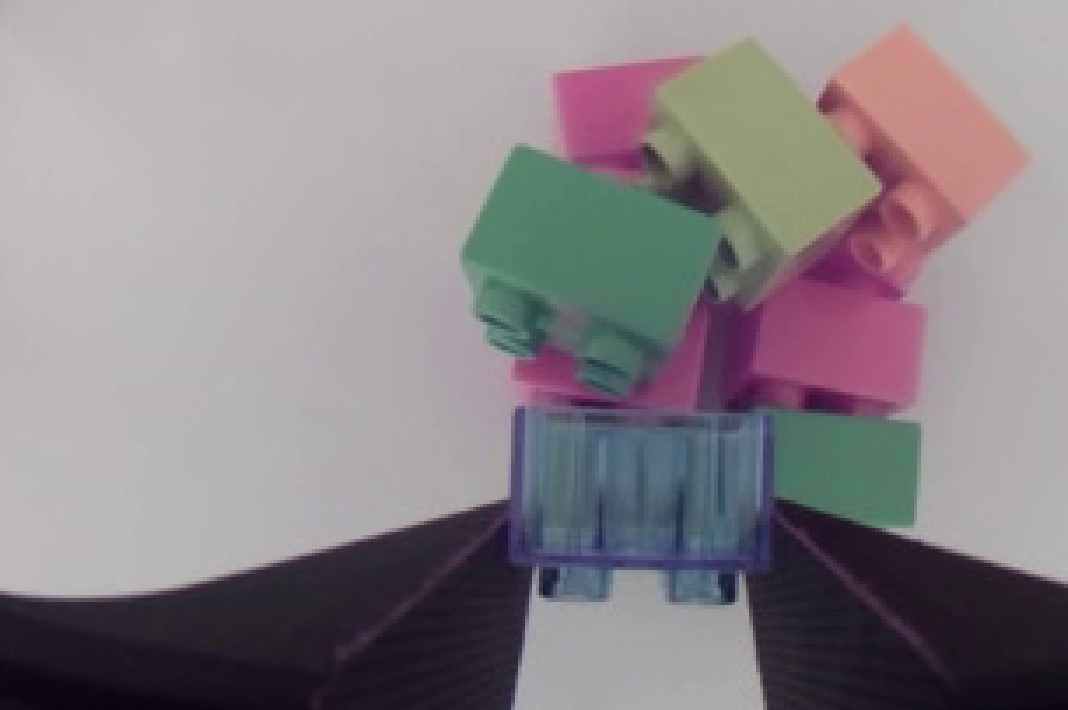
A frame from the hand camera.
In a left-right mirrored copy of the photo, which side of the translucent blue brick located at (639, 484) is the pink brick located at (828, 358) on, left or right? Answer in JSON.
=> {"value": "left"}
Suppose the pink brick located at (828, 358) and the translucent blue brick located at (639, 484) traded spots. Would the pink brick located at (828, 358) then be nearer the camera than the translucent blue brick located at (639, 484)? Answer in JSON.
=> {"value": "yes"}
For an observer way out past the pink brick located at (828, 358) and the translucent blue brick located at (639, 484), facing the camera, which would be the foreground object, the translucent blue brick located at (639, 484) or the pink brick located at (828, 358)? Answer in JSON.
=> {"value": "the pink brick"}
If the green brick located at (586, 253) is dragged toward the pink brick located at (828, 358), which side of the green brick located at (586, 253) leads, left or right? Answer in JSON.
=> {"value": "right"}
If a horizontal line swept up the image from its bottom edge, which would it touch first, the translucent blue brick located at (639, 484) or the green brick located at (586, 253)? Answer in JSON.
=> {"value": "the translucent blue brick"}
